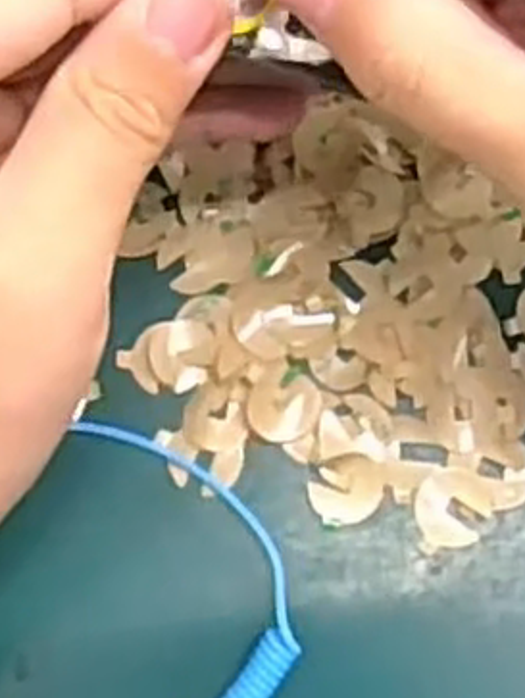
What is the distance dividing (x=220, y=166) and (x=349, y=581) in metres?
0.104

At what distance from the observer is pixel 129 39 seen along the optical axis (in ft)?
0.734

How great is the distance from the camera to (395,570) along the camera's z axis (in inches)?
12.16

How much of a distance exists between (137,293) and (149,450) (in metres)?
0.039

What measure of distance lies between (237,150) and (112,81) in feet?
0.339

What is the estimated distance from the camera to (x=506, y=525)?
31.1 centimetres

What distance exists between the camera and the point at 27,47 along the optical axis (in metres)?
0.216

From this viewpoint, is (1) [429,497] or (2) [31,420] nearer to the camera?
(2) [31,420]

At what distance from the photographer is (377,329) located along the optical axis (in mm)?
319

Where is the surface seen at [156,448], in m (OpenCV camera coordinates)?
(-0.025, 0.023, 0.315)

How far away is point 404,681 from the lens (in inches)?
12.03

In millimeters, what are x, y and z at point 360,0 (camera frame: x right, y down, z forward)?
(17, -59, 216)

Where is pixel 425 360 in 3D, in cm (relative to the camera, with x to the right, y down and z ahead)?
(3.9, 0.3, 31.7)

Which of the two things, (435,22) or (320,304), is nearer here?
(435,22)

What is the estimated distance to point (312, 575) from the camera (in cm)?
30.9

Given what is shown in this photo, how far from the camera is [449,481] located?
0.312 meters

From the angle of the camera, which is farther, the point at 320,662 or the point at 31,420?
the point at 320,662

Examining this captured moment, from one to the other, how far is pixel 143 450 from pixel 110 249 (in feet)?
0.331

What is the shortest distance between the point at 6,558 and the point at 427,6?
16.8 centimetres

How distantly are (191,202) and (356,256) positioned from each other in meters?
0.043

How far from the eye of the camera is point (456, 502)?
12.20 inches
